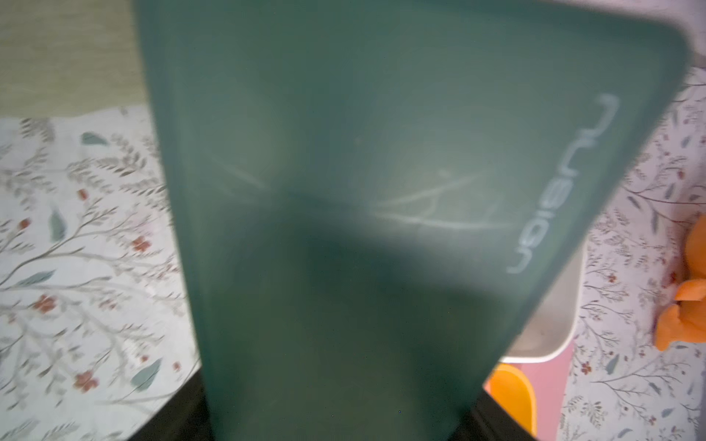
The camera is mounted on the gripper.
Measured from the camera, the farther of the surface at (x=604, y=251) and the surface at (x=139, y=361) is the surface at (x=604, y=251).
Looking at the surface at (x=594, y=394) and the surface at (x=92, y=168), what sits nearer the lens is the surface at (x=92, y=168).
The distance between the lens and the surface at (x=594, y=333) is thirteen inches.
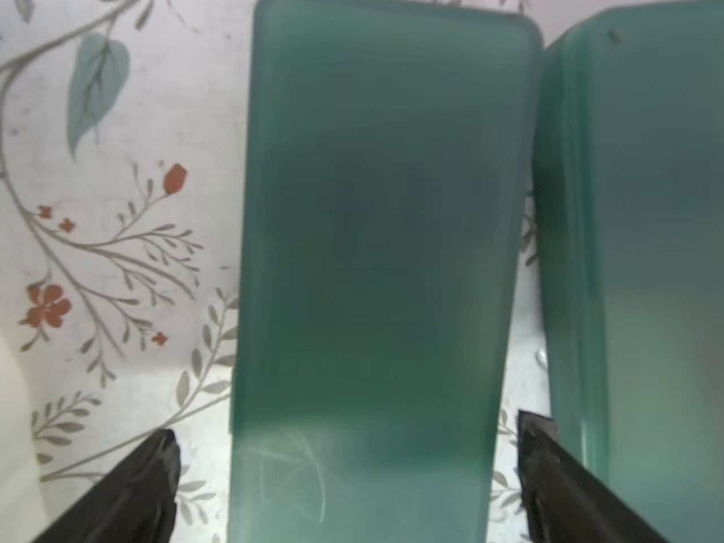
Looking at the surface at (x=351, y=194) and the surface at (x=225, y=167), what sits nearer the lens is the surface at (x=351, y=194).
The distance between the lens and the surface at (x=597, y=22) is three inches.
